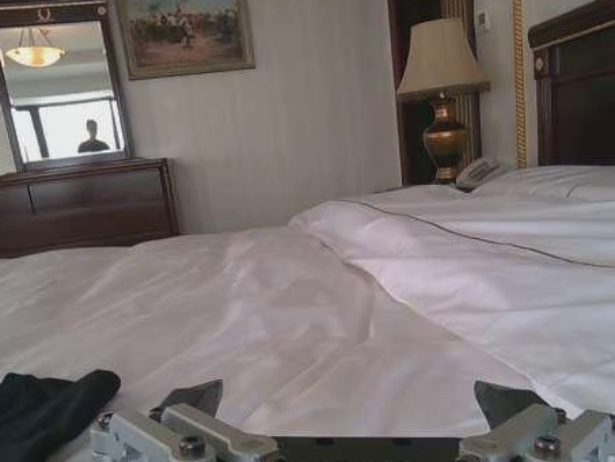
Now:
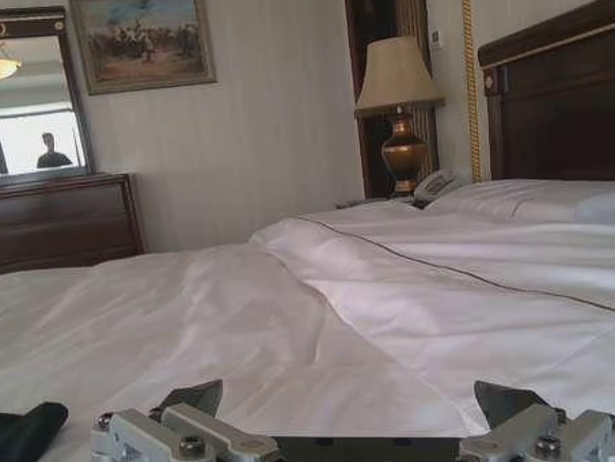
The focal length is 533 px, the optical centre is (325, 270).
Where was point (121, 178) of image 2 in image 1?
[160, 163]
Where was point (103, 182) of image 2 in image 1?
[143, 166]
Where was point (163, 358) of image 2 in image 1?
[209, 331]
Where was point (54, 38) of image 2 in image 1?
[97, 23]
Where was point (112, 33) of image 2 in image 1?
[153, 18]
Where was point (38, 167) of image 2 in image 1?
[80, 152]
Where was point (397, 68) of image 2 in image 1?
[441, 51]
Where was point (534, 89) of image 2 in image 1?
[589, 70]
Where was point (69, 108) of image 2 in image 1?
[111, 95]
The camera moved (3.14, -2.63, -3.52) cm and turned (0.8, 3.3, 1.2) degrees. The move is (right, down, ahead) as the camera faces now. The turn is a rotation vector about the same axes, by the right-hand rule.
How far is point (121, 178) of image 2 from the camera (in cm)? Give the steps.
Same point in image 1: (160, 163)
Lens distortion: small
Corrected for the turn = (160, 163) rotated by (-0.8, -3.3, -1.2) degrees = (124, 173)
Parallax in y = 173 − 178 = -5 px, too small to triangulate
Depth by eye ≈ 301.4 cm
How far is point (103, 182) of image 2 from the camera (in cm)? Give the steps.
Same point in image 1: (143, 166)
Lens distortion: small
Corrected for the turn = (143, 166) rotated by (-0.8, -3.3, -1.2) degrees = (106, 176)
Parallax in y = 176 − 182 = -6 px, too small to triangulate
Depth by eye ≈ 298.7 cm
